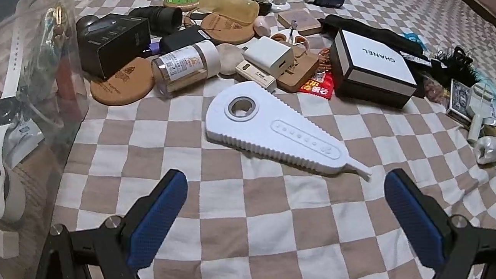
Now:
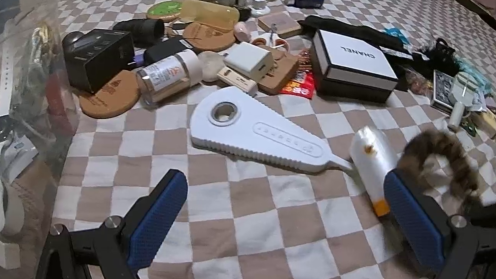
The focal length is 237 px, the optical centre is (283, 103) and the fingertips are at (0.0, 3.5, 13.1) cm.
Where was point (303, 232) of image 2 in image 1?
[316, 235]
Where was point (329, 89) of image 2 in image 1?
[348, 91]
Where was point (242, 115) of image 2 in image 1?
[260, 111]
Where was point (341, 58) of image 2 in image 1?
[362, 60]
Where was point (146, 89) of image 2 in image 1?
[161, 78]
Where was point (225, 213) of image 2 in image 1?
[238, 211]
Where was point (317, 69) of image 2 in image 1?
[337, 69]
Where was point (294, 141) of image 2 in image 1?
[312, 142]
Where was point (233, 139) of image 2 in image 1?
[250, 135]
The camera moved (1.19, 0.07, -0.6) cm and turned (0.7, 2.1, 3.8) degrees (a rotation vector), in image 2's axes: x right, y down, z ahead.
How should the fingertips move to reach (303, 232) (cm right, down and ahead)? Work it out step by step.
Same point in image 1: (316, 235)
Lens distortion: too large to triangulate
Depth by eye ≈ 18.5 cm
Right of the camera ≈ 1.7 cm
Down from the camera ≈ 11.3 cm
From the fingertips = (right, down, depth) - fingertips = (1.7, 11.3, 18.5) - (0.0, 3.5, 13.1) = (1.7, 7.8, 5.4) cm
Between the fingers? no
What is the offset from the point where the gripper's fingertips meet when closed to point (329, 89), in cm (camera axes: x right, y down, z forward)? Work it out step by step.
Same point in image 1: (348, 91)
Lens distortion: small
Without the rotation = (348, 91) rotated by (-0.7, -2.1, -3.8) degrees = (338, 90)
Shift in x = 338 - 329 = 9 px, too small to triangulate
Depth by eye ≈ 31.5 cm
Right of the camera = (x - centre x) * depth / focal length = (329 - 283) * 31.5 / 237 = 6.1 cm
Down from the camera = (y - centre y) * depth / focal length = (89 - 103) * 31.5 / 237 = -1.9 cm
From the fingertips = (right, down, depth) - fingertips = (6.1, -1.9, 31.5) - (0.0, 3.5, 13.1) = (6.1, -5.4, 18.4) cm
Between the fingers? no
